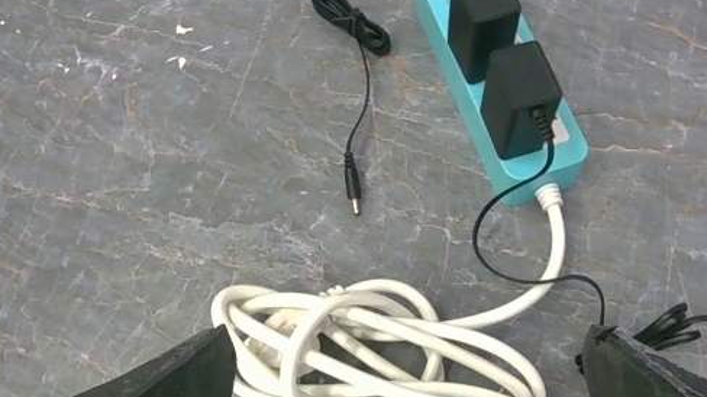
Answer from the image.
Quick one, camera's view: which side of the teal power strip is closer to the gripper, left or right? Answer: Left
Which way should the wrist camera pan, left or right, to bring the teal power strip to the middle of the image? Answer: Right
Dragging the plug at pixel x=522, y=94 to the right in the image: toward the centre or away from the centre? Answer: Away from the centre
